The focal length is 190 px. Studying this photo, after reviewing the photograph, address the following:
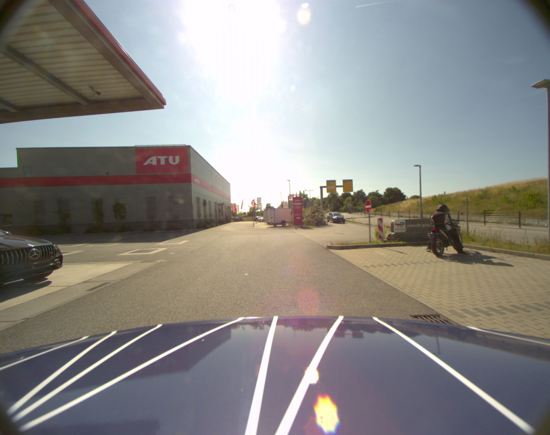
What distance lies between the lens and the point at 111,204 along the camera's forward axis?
816 inches

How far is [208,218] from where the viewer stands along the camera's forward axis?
25737 mm

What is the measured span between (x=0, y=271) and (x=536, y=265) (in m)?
12.9

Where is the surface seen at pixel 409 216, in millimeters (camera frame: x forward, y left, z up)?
(34515, -23892, 636)

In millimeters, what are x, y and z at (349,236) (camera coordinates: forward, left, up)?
(14762, -5603, -1249)

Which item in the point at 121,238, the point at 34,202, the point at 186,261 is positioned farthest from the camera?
the point at 34,202

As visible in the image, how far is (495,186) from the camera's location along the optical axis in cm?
3282

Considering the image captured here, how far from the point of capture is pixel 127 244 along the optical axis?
40.9 feet

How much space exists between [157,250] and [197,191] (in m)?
14.1

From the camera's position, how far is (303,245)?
10.2m

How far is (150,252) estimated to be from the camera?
955 cm

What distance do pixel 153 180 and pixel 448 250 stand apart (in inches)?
963

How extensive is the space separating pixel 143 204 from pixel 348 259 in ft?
72.8

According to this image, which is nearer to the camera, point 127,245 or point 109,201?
point 127,245

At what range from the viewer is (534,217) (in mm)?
20581

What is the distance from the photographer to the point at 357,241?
11.8 metres

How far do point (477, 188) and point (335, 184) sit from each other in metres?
26.2

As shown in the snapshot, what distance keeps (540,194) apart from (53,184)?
5656 centimetres

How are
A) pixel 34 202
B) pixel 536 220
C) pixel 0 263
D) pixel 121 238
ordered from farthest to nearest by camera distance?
pixel 34 202 > pixel 536 220 > pixel 121 238 > pixel 0 263

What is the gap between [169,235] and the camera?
1731 cm

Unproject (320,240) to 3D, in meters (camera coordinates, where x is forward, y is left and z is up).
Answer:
(12.12, -2.76, -1.29)

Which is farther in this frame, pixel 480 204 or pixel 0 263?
pixel 480 204

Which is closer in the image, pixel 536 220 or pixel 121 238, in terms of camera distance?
pixel 121 238
